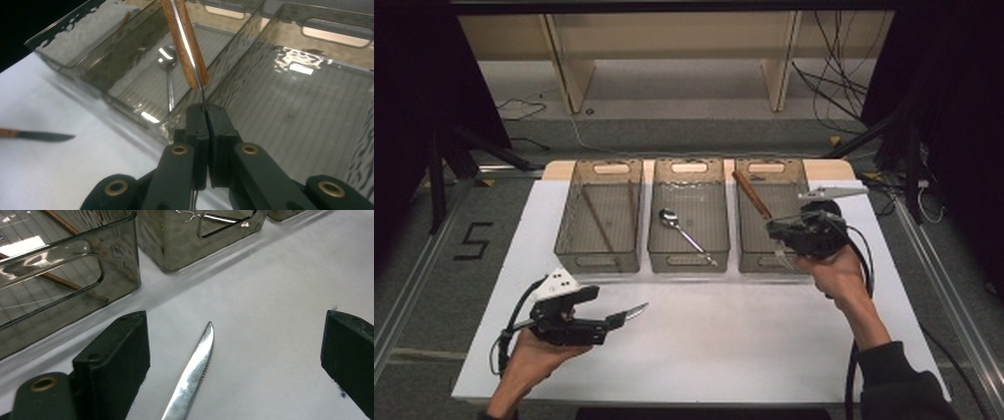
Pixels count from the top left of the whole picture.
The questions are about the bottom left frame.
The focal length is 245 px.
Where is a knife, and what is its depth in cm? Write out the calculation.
Position in the image: (188, 382)
Edges: (179, 380), (197, 389)
Span in the image = sqrt((197 - 179)^2 + (389 - 380)^2) = 20 px
True span ≈ 1.5 cm
Depth = focal length * true span / span in the image = 245 * 1.5 / 20 = 18.4 cm
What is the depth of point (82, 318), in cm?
19.9
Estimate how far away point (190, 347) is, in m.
0.199
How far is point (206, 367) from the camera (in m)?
0.190
